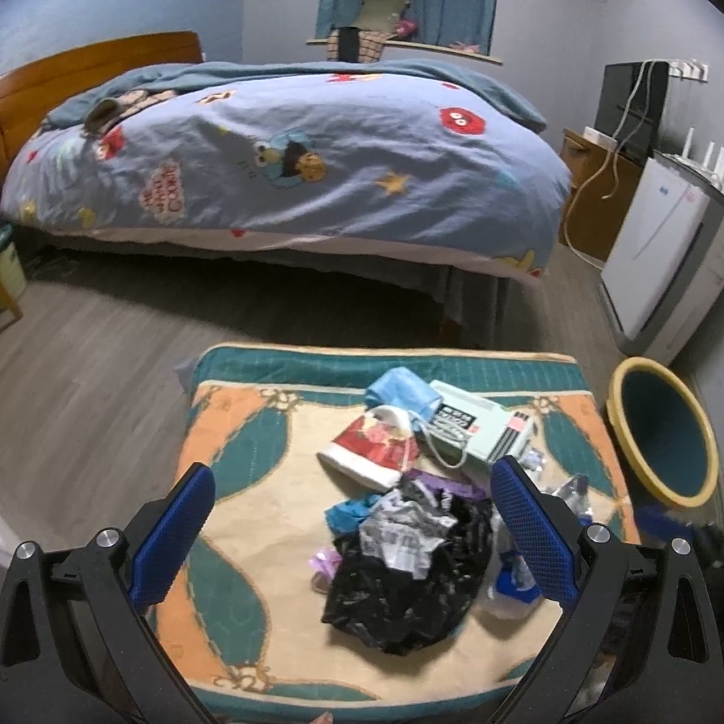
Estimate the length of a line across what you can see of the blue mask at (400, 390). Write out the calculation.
Actual size ≈ 7.0 cm
Endpoints: (371, 384), (441, 399)
Size in the image = √((441 − 371)² + (399 − 384)²) = 72 px
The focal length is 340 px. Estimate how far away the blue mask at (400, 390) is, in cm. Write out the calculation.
Distance = focal length × actual size / size in the image = 340 × 7.0 / 72 = 33.1 cm
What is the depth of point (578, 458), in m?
0.321
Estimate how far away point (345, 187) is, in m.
0.516
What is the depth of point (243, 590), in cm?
22.5
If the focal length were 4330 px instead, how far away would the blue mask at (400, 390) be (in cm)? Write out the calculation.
Distance = focal length × actual size / size in the image = 4330 × 7.0 / 72 = 421.0 cm
